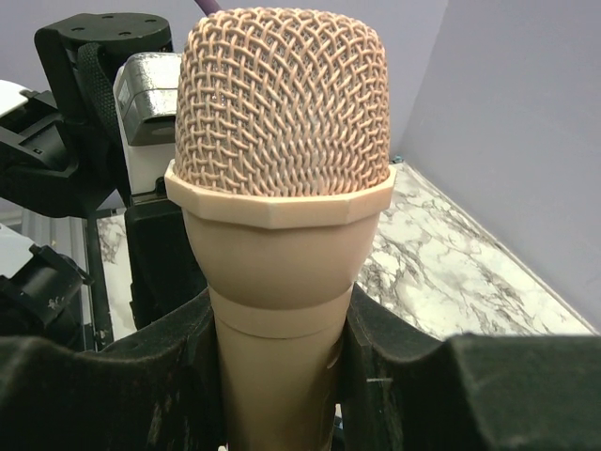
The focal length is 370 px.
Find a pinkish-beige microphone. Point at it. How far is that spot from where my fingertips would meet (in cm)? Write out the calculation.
Where the fingertips would meet: pixel (288, 276), depth ~ 14.9 cm
Pinkish-beige microphone: pixel (280, 178), depth ~ 6.8 cm
Forward = object depth - fingertip depth = 6.8 - 14.9 = -8.1 cm
Right of the fingertips ~ 0.2 cm
Down from the fingertips ~ -2.9 cm
Straight-line distance = sqrt(forward**2 + right**2 + down**2) = sqrt((-8.1)**2 + 0.2**2 + (-2.9)**2) = 8.6 cm
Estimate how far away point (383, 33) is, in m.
0.73
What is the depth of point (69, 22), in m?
0.20
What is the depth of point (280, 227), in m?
0.07
